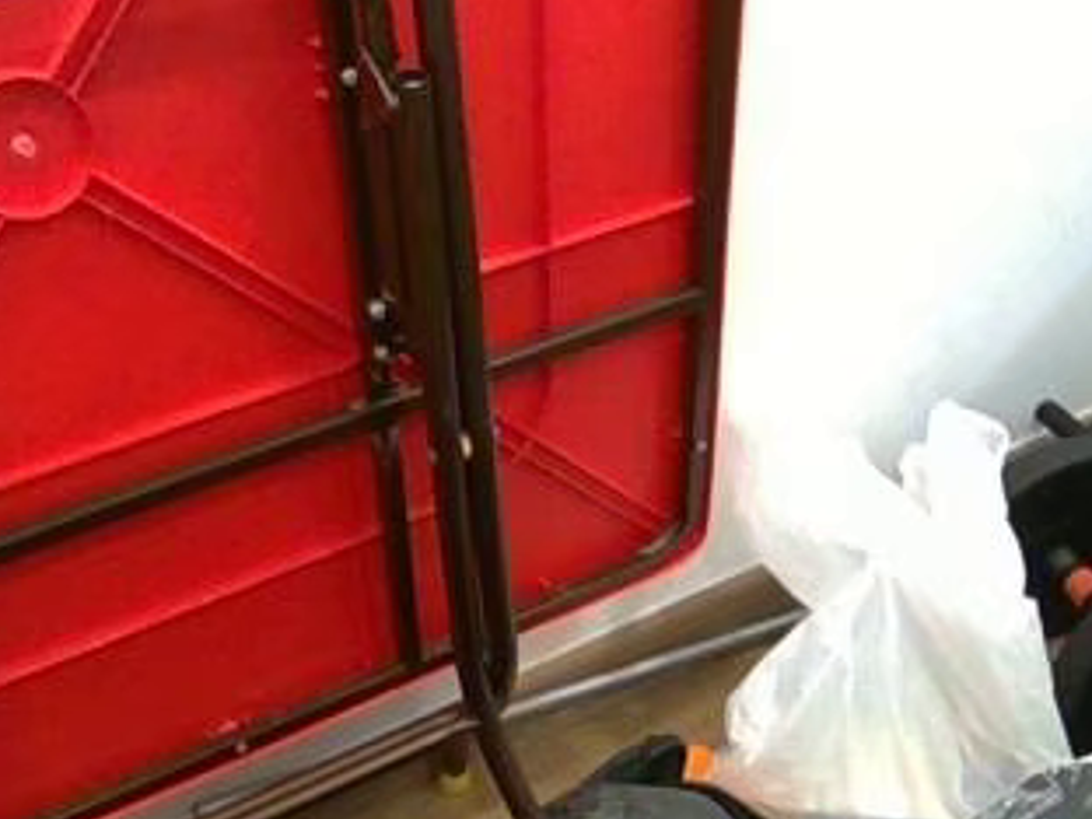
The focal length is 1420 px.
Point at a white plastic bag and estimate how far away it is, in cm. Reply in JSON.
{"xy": [894, 712], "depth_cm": 104.6}
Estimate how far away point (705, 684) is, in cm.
124.4
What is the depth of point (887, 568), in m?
1.027
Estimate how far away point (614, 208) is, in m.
0.890
